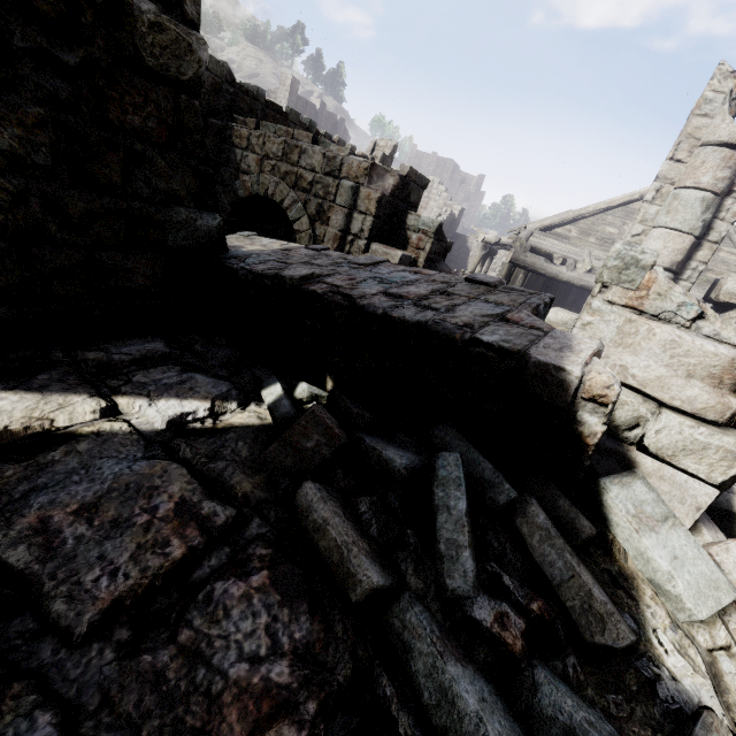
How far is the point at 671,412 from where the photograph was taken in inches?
89.4

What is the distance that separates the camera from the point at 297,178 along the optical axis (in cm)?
868

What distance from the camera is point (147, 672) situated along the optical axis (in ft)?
4.48

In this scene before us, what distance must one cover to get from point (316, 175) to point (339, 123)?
4225cm

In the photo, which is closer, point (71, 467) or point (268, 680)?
point (268, 680)

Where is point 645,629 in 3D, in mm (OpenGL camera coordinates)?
(1343, -1265, -1779)

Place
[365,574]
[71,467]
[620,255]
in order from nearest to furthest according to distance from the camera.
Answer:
[365,574] < [71,467] < [620,255]

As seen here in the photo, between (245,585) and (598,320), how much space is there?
2.88 meters

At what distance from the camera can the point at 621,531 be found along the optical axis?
2.08 meters

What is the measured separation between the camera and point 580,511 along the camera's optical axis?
2.10 meters

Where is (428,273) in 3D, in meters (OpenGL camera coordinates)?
(0.59, 0.93, -3.62)

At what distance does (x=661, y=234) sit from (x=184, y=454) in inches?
299

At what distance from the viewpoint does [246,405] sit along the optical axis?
3.16 metres

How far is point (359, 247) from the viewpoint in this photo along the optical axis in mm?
8211

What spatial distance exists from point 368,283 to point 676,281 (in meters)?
6.14

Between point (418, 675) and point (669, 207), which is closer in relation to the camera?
point (418, 675)

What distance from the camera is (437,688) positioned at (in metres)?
1.41

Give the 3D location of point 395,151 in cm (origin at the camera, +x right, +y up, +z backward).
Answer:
(130, 1043, -1770)

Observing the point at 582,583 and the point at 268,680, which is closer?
the point at 268,680

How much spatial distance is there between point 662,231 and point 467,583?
22.9 ft

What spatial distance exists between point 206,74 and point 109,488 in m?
10.9

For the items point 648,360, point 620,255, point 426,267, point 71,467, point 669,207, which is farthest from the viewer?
point 426,267

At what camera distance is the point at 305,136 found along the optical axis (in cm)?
840
